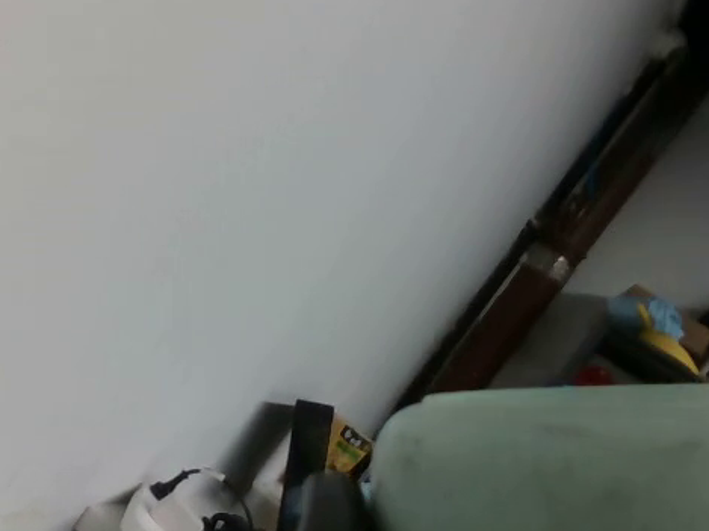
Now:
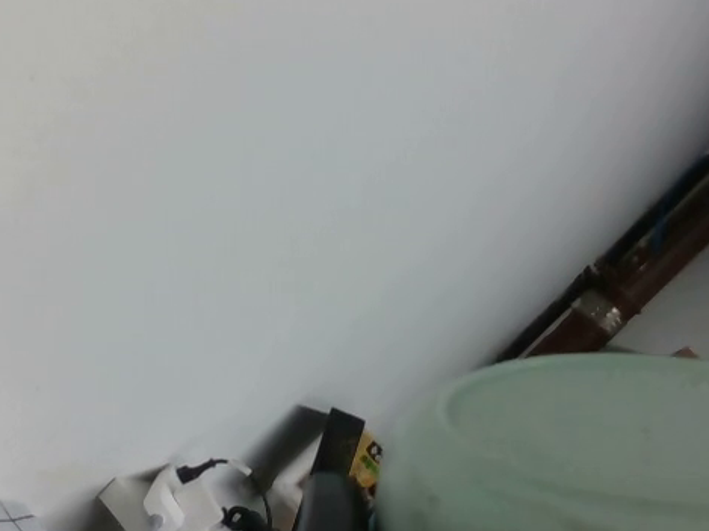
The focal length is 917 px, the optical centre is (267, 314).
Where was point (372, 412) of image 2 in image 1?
[338, 397]
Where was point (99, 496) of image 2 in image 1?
[75, 528]
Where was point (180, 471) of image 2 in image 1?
[154, 488]
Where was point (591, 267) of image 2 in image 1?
[532, 220]
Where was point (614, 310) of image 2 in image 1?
[561, 259]
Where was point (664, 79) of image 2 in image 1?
[570, 27]
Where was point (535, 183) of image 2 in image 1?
[462, 148]
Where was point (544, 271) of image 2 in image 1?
[486, 232]
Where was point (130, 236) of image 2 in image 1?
[58, 265]
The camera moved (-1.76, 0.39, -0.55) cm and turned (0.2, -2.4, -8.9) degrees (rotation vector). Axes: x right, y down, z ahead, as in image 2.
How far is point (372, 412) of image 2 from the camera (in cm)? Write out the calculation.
In image 1: (338, 397)
Lens distortion: small
With the camera's turn undone = (338, 397) rotated by (-0.2, 2.4, 8.9) degrees = (363, 414)
Disparity in x = 363 - 372 = -9 px, too small to triangulate
Depth by eye ~ 222.0 cm
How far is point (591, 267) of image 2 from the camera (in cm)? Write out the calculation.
In image 1: (532, 220)
Lens distortion: small
With the camera's turn undone = (532, 220) rotated by (-0.2, 2.4, 8.9) degrees = (585, 268)
Disparity in x = 585 - 591 = -6 px, too small to triangulate
Depth by eye ~ 331.7 cm
